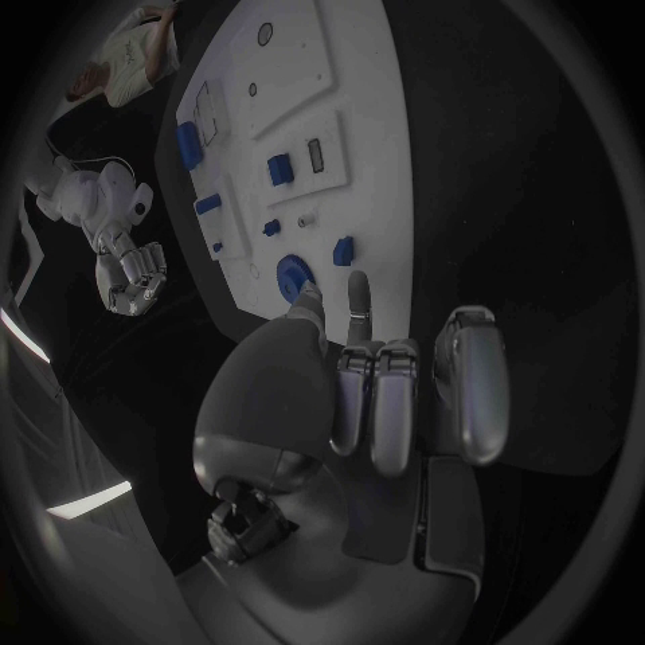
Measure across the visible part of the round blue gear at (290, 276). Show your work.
Physical span ≈ 4.2 cm
Edge pixels: (280, 287), (305, 263)
Span in pixels = √((305 − 280)² + (287 − 263)²) = 35 px
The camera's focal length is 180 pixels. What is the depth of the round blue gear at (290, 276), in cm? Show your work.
Depth = focal length × physical span / span in pixels = 180 × 4.2 / 35 = 21.6 cm
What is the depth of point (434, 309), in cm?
15.5
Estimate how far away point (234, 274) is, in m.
0.341
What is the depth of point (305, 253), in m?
0.208
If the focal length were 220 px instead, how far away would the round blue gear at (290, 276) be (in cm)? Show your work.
Depth = focal length × physical span / span in pixels = 220 × 4.2 / 35 = 26.4 cm
